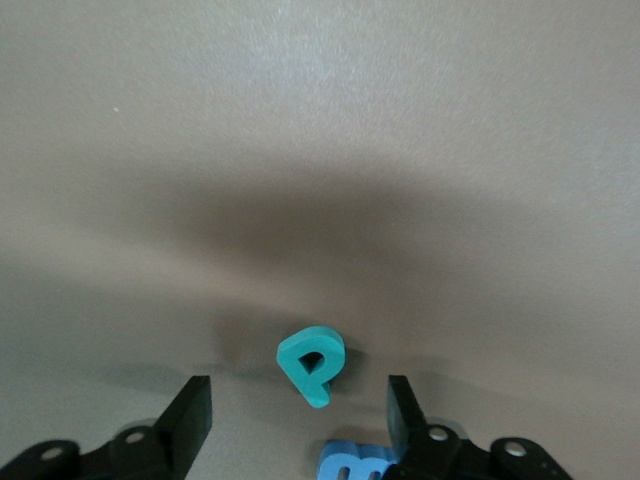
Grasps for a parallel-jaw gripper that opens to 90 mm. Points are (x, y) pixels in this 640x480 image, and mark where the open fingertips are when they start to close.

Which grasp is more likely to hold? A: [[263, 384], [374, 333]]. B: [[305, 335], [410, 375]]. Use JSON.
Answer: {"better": "A", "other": "finger_hits_object"}

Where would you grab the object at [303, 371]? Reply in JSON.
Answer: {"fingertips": [[261, 394], [375, 317]]}

